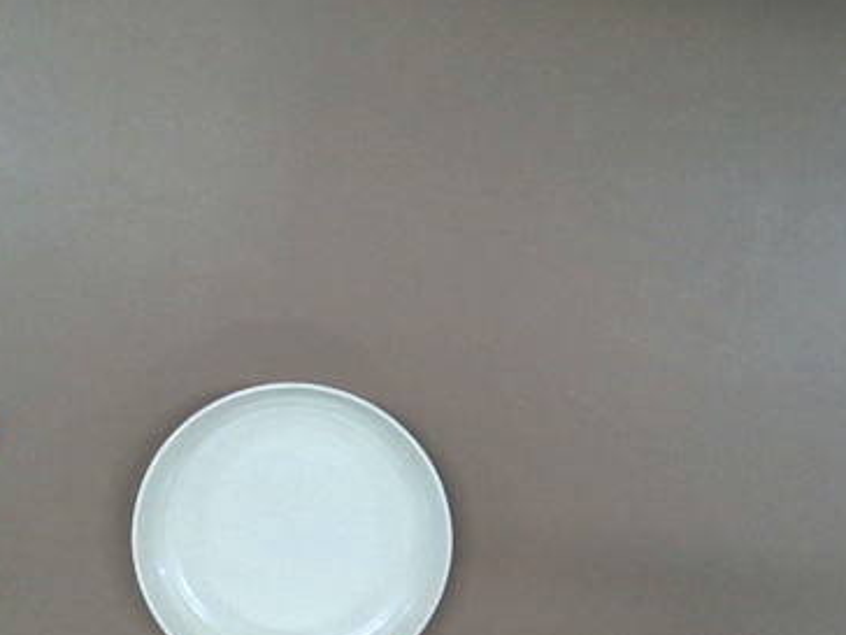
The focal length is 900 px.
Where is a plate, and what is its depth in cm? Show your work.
Pixel: (291, 510)
Edge pixels: (133, 538), (452, 538)
Apparent size = 452 − 133 = 319 px
Real size ≈ 19.9 cm
Distance = focal length × real size ÷ apparent size = 900 × 19.9 ÷ 319 = 56.1 cm
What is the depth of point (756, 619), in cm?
59.1
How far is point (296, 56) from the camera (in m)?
0.538
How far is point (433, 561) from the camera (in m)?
0.566
